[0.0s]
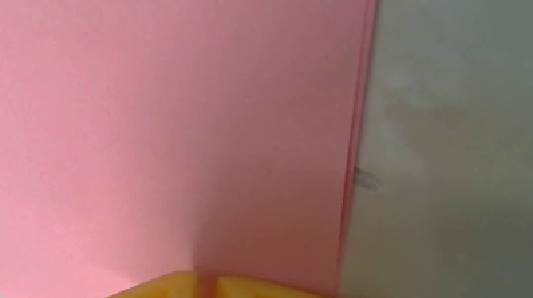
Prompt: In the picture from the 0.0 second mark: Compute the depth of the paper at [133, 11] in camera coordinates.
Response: Around 7.4cm.

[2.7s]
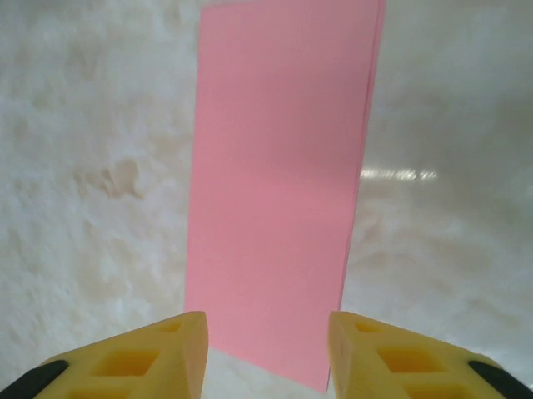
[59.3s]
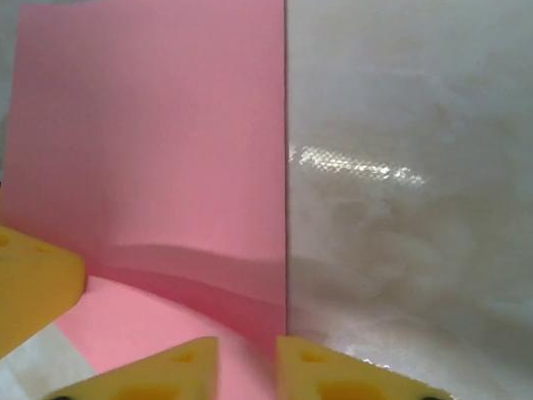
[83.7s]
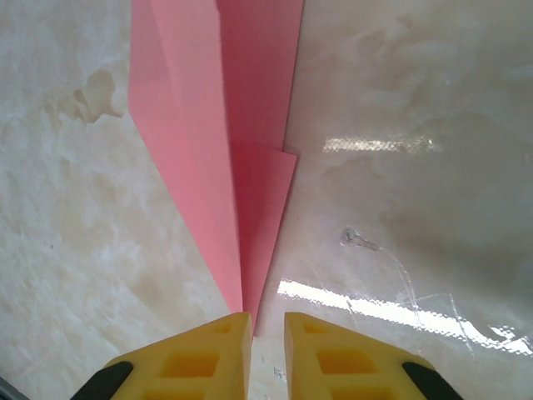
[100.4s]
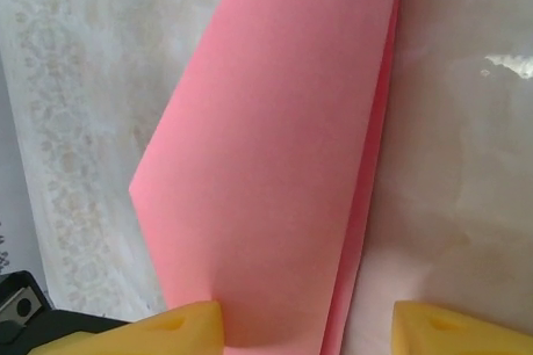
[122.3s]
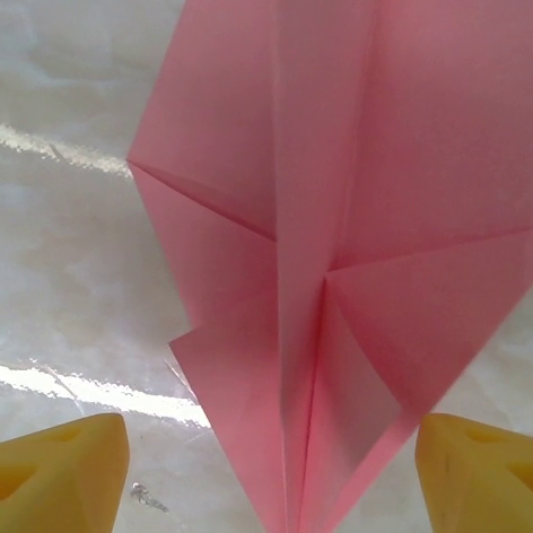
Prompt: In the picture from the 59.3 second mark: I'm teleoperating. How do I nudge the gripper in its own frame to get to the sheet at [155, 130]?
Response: 3.1cm left, 3.7cm up, 6.2cm forward.

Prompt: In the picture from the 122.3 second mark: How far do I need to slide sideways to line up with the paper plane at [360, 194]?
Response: 2.4cm right.

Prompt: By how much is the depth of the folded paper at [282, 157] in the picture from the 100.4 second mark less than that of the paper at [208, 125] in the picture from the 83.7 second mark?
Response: 4.8cm.

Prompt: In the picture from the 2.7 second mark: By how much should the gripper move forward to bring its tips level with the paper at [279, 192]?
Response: Around 8.1cm.

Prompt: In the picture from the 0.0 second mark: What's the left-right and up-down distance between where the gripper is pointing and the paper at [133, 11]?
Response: 1.2cm left, 5.1cm up.

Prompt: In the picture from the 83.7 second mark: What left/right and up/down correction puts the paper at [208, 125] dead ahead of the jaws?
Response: 2.5cm left, 4.2cm up.

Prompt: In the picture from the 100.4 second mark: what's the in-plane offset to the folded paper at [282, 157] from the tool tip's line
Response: 0.5cm left, 3.2cm up.

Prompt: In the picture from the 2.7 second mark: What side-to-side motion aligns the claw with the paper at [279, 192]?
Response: 0.6cm right.

